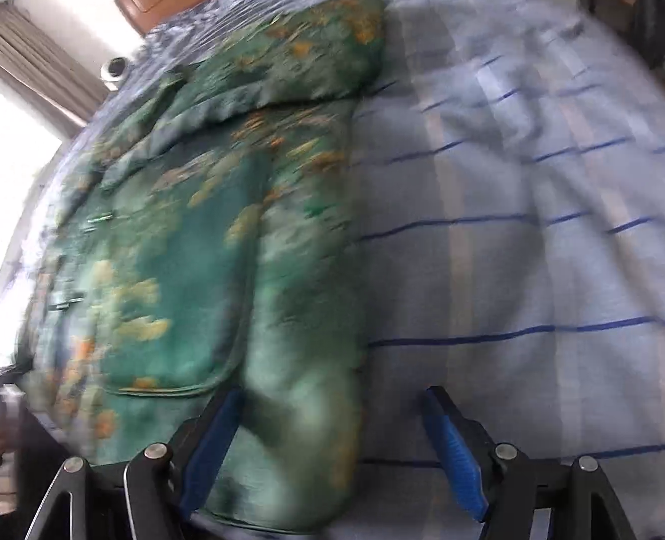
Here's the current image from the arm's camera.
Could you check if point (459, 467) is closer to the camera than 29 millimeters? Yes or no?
no
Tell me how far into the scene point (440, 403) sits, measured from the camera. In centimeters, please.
Roughly 8.9 centimeters from the viewpoint.
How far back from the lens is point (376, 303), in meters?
Point (376, 303) sits about 0.124 meters away.
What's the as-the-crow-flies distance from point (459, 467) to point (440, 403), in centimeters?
Roughly 2.4 centimeters.
